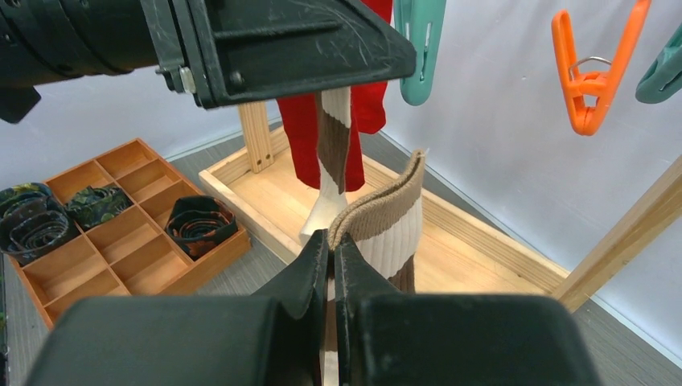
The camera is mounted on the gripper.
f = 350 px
The physical width of the fabric located at <202, 223> comes out to 86 mm.
In this photo, of the fabric located at <202, 223> and the orange clip located at <595, 84>, the more distant one is the fabric.
